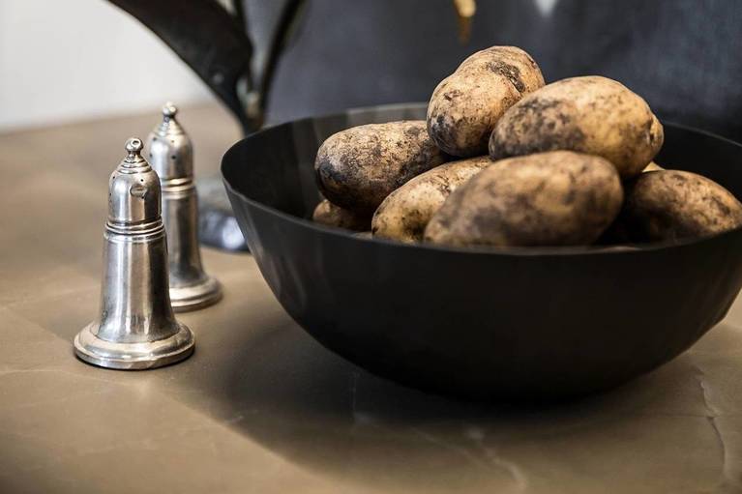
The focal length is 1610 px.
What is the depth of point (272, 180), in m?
0.919
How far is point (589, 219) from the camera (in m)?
0.740
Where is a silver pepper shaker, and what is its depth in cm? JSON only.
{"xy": [134, 277], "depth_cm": 86.3}
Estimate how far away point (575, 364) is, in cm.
75.8
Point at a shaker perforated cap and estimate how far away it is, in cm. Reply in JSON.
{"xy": [133, 189], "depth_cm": 85.2}
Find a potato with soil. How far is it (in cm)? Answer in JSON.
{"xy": [531, 203], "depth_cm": 73.5}
